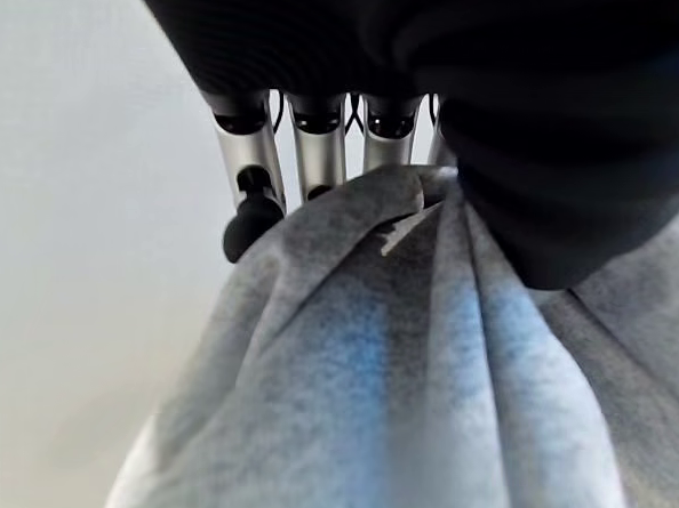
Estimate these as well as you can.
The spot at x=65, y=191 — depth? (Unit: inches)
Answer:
16.1 in
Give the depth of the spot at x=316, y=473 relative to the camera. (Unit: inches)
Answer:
2.2 in
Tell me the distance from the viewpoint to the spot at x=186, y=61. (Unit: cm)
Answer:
8.4 cm
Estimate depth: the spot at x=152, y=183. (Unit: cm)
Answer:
42.7 cm
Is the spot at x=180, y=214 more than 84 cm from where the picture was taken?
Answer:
no
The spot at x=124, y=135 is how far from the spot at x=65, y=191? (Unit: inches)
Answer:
3.5 in
